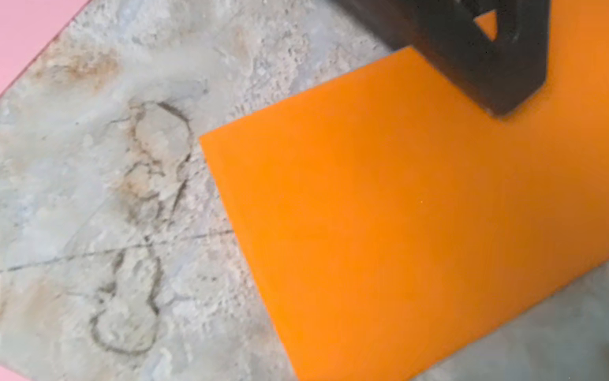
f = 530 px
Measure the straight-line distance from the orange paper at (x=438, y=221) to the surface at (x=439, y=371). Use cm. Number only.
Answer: 2.9
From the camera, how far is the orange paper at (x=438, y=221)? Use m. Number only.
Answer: 0.118
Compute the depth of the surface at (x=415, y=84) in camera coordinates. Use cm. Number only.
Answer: 12.9
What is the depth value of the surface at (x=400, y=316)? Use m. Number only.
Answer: 0.110
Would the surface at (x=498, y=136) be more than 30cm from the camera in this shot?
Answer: no
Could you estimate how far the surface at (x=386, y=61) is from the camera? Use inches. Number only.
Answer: 5.1
